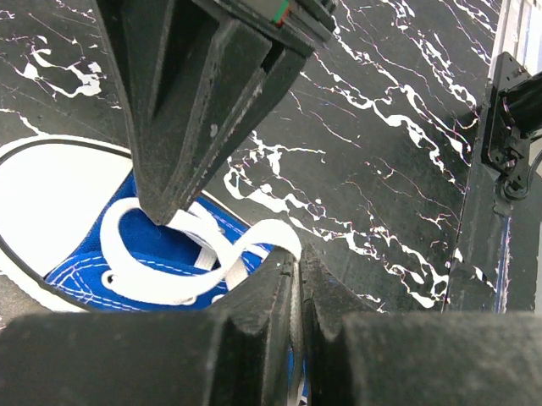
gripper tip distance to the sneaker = 10.3 centimetres
